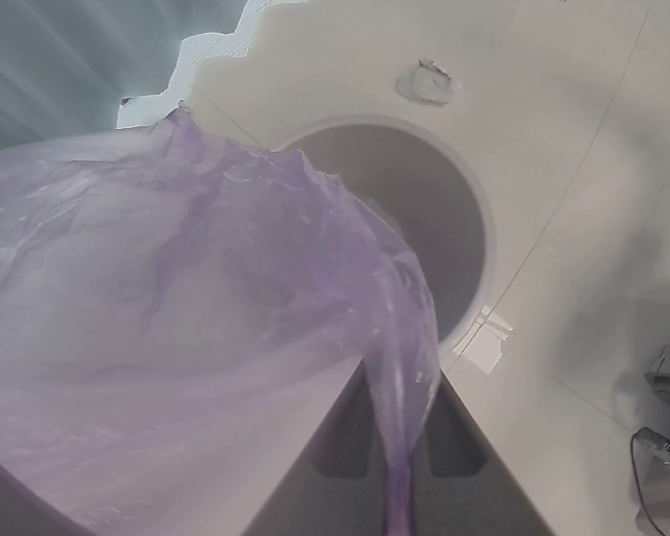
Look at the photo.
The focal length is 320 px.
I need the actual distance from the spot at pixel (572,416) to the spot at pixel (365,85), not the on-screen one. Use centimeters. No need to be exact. 71 centimeters.
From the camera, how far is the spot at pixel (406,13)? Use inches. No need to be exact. 22 inches.
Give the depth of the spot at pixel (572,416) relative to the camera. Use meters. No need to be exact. 0.41 meters.
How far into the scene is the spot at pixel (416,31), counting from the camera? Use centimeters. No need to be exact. 56 centimeters.
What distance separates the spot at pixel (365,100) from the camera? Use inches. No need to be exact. 22 inches.
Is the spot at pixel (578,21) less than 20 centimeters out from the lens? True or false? False.
